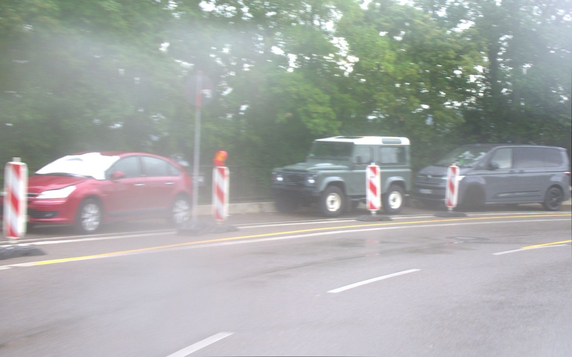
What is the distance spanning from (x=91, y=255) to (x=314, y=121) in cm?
1281

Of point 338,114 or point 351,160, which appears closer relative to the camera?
point 351,160

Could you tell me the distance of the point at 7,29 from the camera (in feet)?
70.8

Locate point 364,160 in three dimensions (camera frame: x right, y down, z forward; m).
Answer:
(1.98, -0.36, 25.15)

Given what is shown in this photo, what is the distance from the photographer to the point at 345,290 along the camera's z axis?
12.0 meters

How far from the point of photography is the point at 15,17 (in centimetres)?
2505

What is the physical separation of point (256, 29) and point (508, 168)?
28.3 ft

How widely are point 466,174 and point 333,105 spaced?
413 centimetres

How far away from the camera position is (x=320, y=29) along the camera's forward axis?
28098 millimetres

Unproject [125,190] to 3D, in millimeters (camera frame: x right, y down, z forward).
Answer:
(-2902, 283, 18710)

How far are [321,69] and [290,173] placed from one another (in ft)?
20.5

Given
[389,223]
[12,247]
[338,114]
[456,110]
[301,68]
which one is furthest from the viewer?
[456,110]

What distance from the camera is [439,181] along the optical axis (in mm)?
28113

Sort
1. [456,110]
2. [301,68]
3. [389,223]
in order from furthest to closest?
[456,110], [301,68], [389,223]

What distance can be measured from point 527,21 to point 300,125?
8117 millimetres

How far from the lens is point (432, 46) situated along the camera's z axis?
30.9 metres

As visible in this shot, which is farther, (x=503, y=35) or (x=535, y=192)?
(x=503, y=35)

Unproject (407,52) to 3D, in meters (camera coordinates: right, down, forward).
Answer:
(3.59, -3.55, 29.74)

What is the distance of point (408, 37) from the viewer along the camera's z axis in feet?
118

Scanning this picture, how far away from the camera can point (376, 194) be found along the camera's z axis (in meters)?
23.6

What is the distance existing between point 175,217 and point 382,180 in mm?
5959

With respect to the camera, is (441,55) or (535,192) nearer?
(535,192)

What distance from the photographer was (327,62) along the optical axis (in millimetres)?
30504
